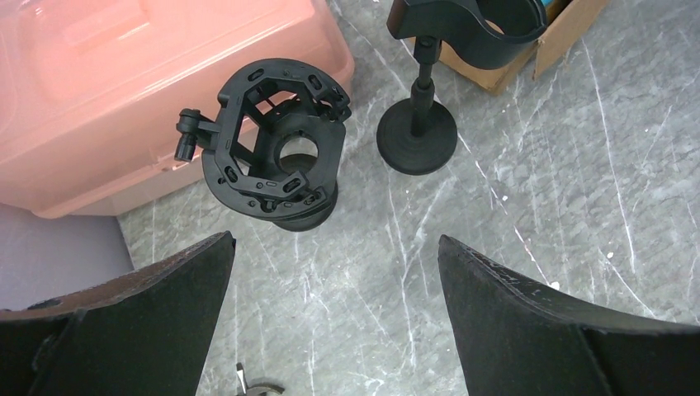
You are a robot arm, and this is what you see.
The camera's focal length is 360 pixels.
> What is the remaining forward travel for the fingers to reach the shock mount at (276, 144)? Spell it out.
Twelve centimetres.
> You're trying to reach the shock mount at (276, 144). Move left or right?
Left.
